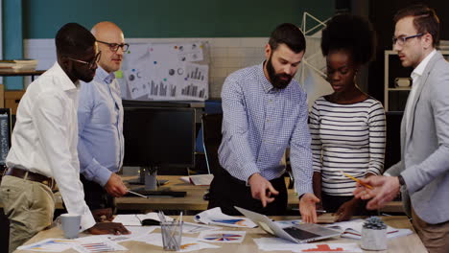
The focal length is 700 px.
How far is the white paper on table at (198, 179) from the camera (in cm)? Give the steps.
Edges: (180, 178), (213, 178)
True size ≈ 21.7 cm
Size in the image = 213 − 180 = 33 px
Depth = focal length × true size ÷ size in the image = 700 × 21.7 ÷ 33 = 460.3 cm
